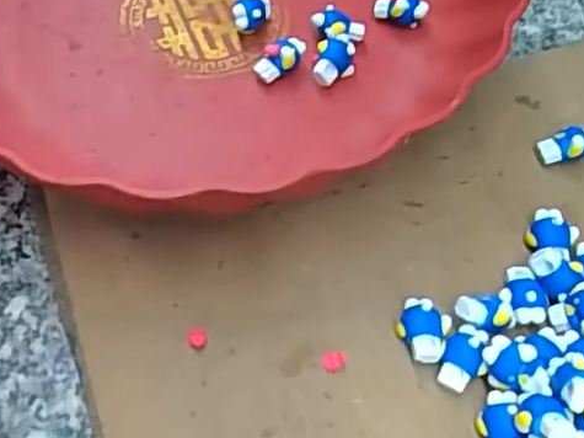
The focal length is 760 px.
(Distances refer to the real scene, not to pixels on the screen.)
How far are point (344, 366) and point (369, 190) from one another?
7.3 centimetres

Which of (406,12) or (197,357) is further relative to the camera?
(406,12)

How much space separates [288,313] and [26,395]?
0.293 ft

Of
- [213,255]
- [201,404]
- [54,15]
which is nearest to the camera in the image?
[201,404]

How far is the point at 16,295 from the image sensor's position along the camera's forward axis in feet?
0.858

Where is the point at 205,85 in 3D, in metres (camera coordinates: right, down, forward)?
(-0.035, -0.054, 0.312)

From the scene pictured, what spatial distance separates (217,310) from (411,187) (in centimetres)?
8.8

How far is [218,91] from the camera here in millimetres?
312

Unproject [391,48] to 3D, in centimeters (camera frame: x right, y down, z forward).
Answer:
(4.3, -7.3, 32.9)

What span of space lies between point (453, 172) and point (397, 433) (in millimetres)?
106

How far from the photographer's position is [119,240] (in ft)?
0.892

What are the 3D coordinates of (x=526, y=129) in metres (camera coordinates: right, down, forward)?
(0.095, -0.036, 0.308)

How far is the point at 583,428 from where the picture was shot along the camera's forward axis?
0.224m

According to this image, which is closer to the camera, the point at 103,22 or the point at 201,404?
the point at 201,404

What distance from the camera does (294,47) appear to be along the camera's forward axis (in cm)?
30.5

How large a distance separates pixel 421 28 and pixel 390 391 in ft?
0.531

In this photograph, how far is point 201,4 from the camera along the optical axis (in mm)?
334

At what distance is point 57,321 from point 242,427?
0.242 ft

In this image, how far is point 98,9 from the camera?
325mm

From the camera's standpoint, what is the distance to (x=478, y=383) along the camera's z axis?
0.246m

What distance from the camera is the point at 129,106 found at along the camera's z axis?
300 mm

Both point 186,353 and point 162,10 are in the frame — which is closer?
point 186,353

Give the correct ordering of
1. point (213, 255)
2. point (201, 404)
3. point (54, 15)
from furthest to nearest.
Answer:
1. point (54, 15)
2. point (213, 255)
3. point (201, 404)
